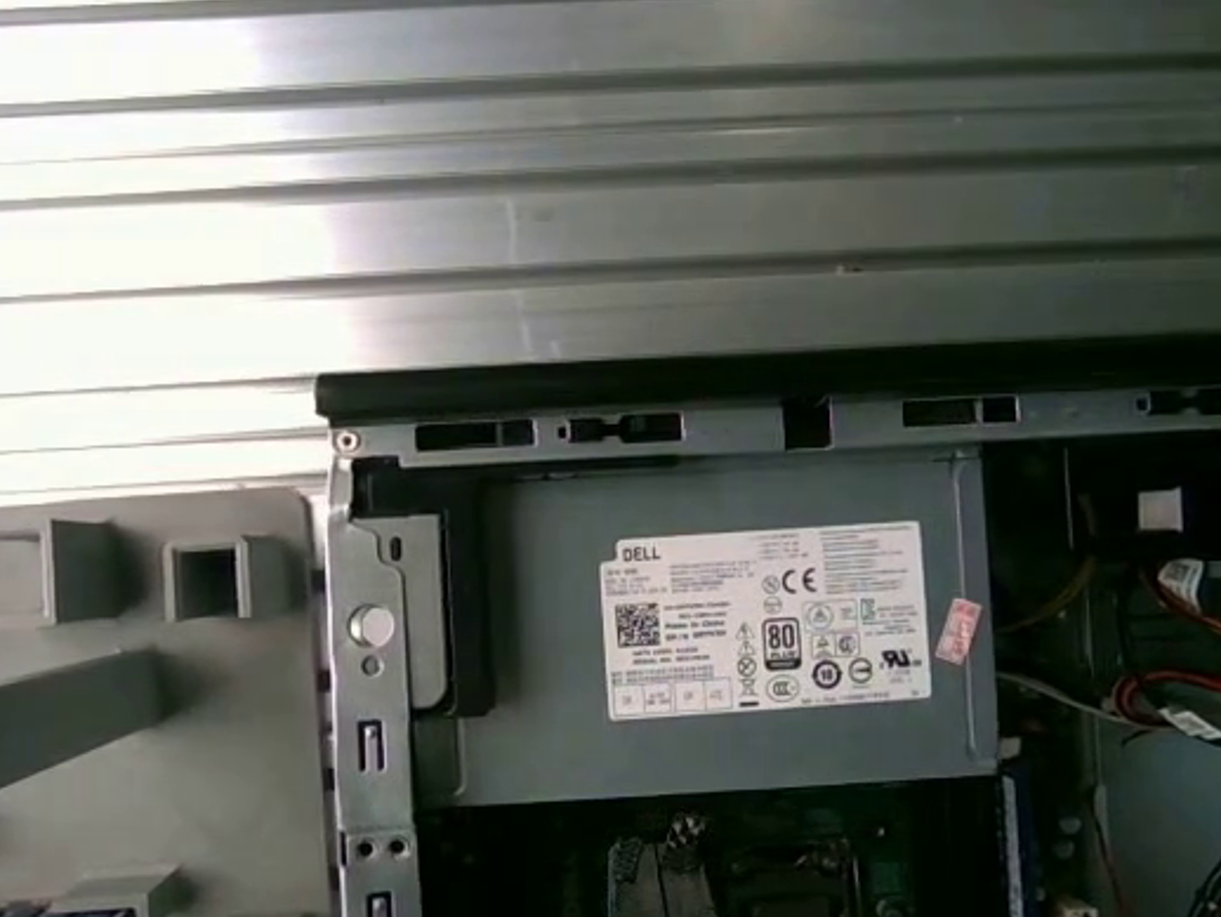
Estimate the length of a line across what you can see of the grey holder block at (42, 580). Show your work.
True size: about 3.7 cm
Edge pixels: (40, 524), (45, 628)
Size in the image = sqrt((45 - 40)^2 + (628 - 524)^2) = 104 px
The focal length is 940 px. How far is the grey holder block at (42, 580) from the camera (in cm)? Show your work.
Depth = focal length * true size / size in the image = 940 * 3.7 / 104 = 33.4 cm
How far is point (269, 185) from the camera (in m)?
0.380
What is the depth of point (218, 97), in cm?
38.1
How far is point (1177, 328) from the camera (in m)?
0.382
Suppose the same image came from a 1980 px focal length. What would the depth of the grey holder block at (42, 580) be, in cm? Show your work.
Depth = focal length * true size / size in the image = 1980 * 3.7 / 104 = 70.4 cm
